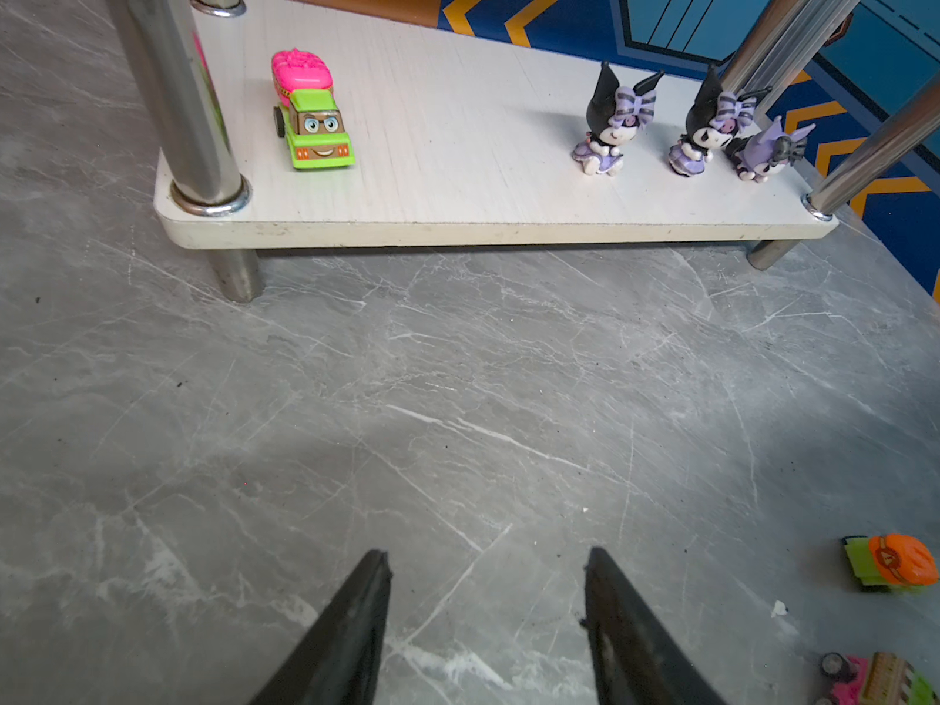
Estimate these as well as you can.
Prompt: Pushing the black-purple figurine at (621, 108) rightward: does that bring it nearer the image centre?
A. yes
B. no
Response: B.

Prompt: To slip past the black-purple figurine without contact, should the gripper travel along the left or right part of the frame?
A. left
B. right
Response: A.

